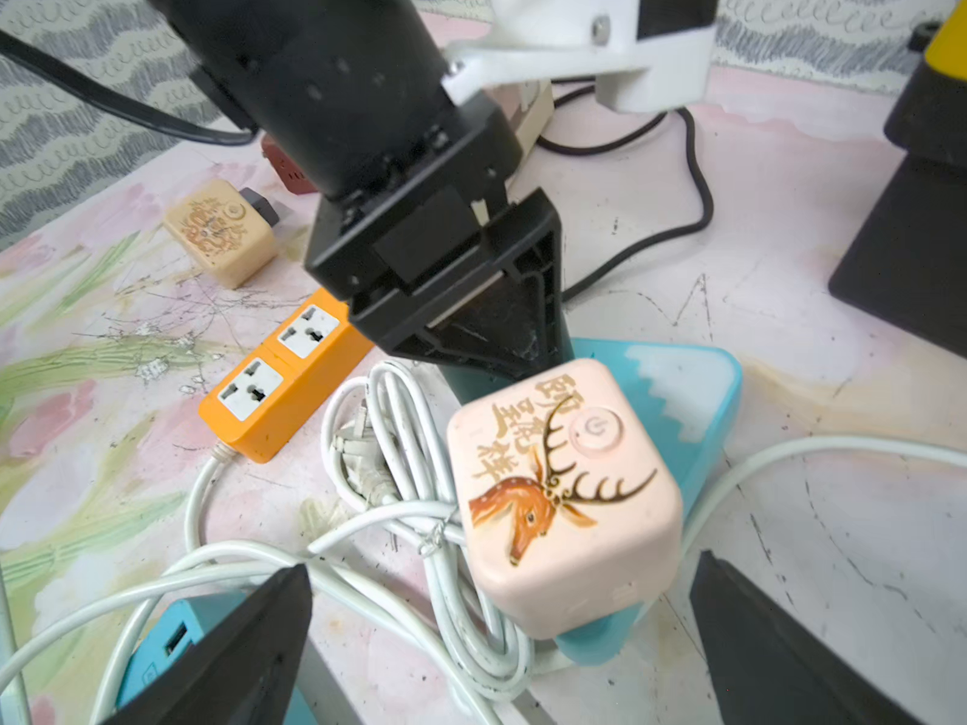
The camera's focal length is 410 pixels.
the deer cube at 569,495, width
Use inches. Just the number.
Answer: 2.1
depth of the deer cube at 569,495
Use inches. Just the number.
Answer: 4.0
